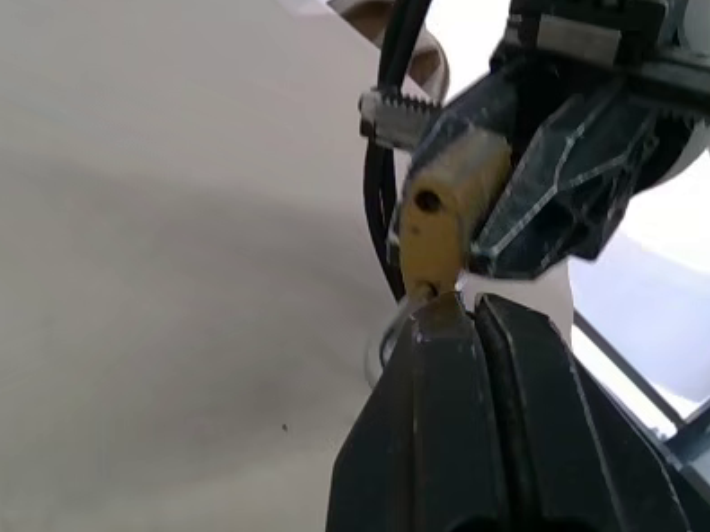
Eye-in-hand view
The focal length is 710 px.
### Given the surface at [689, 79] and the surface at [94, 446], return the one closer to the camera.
surface at [689, 79]

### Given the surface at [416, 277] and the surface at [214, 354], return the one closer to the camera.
surface at [416, 277]

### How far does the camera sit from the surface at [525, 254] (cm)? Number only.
12.4

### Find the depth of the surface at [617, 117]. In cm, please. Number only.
14.3

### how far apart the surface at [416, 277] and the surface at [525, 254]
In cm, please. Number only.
2.0

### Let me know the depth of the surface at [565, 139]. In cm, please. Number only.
13.2

